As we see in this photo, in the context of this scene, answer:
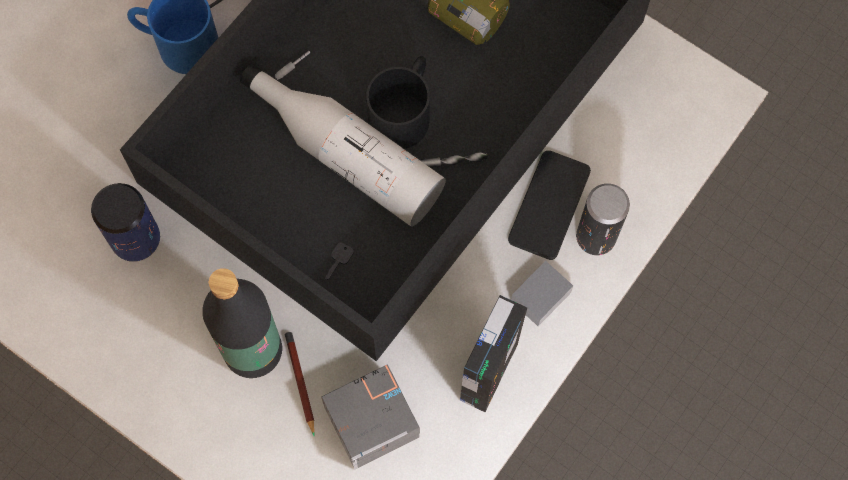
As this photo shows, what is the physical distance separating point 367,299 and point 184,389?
25.8cm

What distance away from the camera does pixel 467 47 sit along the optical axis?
78.71 inches

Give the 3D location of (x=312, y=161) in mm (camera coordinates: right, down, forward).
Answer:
(-148, -104, 1946)

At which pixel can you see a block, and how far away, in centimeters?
(542,293), 185.9 centimeters

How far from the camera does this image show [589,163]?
1950mm

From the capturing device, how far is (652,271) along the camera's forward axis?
258.0 cm

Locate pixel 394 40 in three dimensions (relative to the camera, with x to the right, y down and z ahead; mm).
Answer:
(-40, -273, 2002)

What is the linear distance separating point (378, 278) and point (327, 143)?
0.610 ft

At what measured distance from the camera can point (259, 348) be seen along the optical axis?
1740 millimetres

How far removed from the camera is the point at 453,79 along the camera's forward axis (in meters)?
1.984

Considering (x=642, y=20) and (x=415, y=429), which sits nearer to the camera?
(x=415, y=429)

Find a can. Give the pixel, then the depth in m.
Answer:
[125,222], 1.793 m

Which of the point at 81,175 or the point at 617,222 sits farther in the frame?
the point at 81,175

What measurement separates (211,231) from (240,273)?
70 mm

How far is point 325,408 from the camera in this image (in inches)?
71.69

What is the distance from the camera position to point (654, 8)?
107.91 inches

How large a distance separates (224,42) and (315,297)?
357mm

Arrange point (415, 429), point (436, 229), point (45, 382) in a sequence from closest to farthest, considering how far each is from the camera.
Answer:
point (415, 429), point (436, 229), point (45, 382)

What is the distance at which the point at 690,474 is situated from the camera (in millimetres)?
2468
